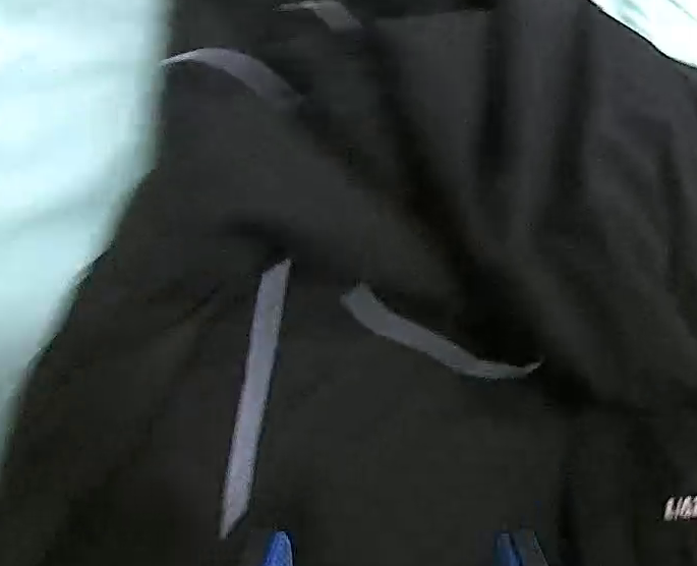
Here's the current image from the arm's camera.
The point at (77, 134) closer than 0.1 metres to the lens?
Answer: no
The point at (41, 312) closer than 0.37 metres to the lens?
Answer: yes
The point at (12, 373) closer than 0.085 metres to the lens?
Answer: no
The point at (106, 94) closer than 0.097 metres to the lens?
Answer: no
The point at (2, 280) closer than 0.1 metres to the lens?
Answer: no
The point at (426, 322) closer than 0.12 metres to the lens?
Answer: no
